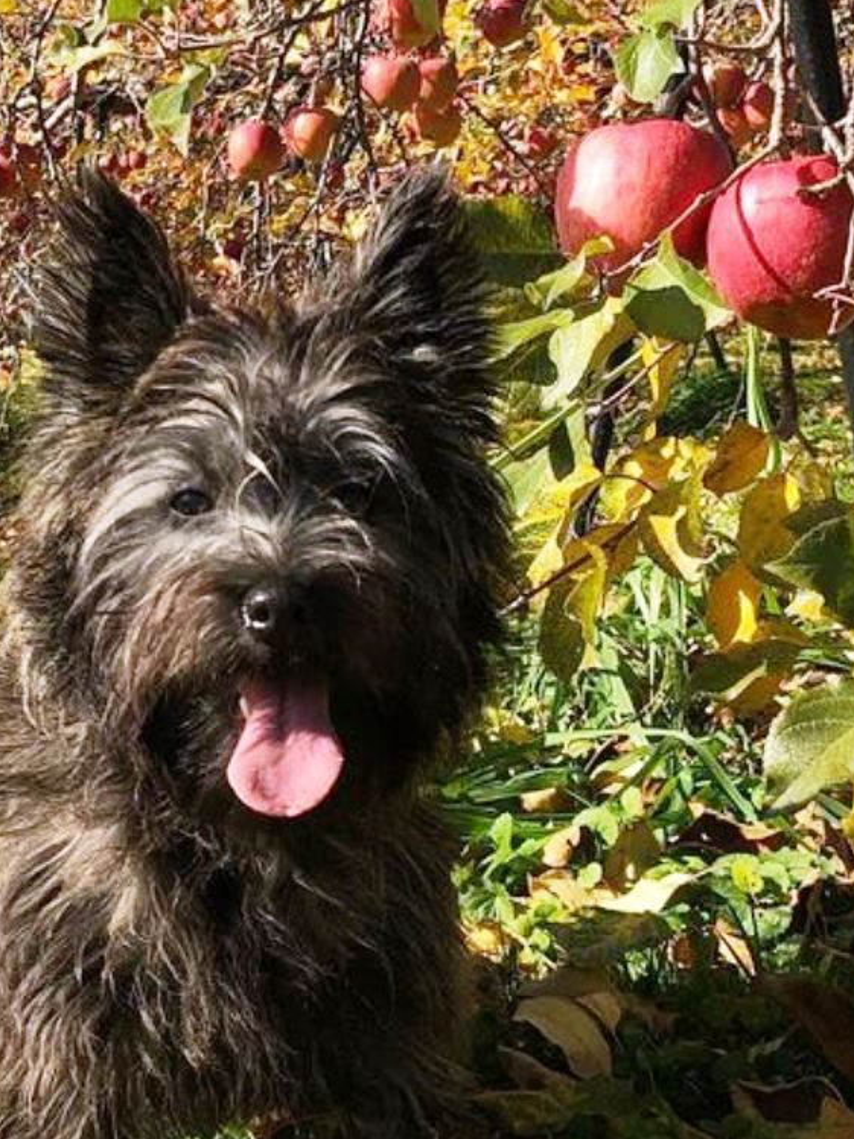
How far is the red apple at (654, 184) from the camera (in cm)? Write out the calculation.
Opposite edges: (557, 181), (726, 181)
Physical span ≈ 17.0 cm
Apparent span = 726 − 557 = 169 px
Focal length ≈ 1880 px
Depth = focal length × physical span / apparent span = 1880 × 17.0 / 169 = 189.1 cm
